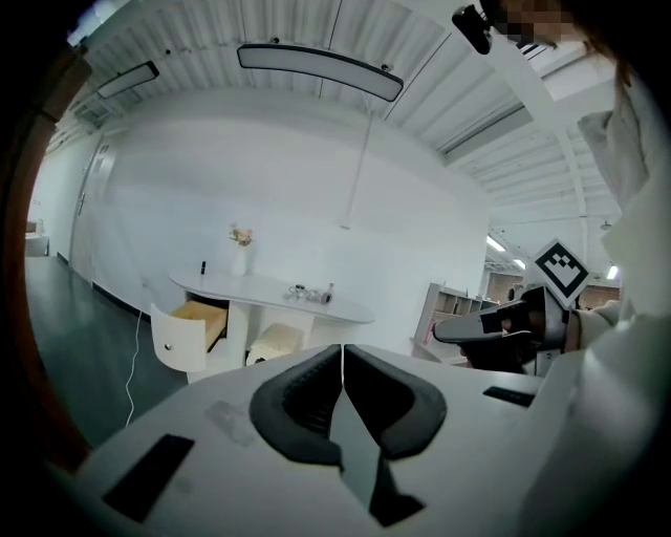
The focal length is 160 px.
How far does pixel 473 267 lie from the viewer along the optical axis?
1646mm

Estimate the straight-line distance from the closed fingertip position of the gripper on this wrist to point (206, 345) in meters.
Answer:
0.66

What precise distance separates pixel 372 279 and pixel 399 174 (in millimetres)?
1046

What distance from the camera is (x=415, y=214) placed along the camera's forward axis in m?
1.41

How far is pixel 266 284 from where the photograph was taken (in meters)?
0.95

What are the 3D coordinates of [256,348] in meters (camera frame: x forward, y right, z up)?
(0.818, -0.485, -0.481)

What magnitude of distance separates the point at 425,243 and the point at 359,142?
3.820 ft

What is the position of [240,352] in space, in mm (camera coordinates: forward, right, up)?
(789, -581, -508)

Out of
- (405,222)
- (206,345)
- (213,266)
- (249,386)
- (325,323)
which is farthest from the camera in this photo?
(405,222)

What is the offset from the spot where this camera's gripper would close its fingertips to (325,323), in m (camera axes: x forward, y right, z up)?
(0.727, -0.078, -0.253)

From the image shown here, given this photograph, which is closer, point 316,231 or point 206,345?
point 206,345

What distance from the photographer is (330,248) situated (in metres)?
1.25

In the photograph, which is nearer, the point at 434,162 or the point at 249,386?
the point at 249,386

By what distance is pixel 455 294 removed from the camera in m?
1.43

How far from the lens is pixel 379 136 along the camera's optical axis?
127.9 cm

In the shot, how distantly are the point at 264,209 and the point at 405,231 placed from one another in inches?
48.25

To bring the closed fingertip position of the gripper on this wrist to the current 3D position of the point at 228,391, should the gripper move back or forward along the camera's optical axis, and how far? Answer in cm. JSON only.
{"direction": "back", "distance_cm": 6.3}

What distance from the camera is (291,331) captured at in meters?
1.12

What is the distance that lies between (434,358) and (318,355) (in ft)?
4.92

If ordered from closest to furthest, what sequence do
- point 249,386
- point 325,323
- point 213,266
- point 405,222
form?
point 249,386, point 325,323, point 213,266, point 405,222

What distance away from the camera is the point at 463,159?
1257 millimetres

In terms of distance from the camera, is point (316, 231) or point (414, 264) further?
point (414, 264)

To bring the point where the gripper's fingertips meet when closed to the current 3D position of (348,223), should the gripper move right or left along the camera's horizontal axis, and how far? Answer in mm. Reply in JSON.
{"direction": "right", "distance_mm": 75}

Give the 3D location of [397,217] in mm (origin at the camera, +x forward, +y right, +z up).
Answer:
(1367, 544, 458)

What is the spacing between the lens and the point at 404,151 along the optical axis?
1346 mm

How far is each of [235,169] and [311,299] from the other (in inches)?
47.98

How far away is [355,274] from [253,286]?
0.80 meters
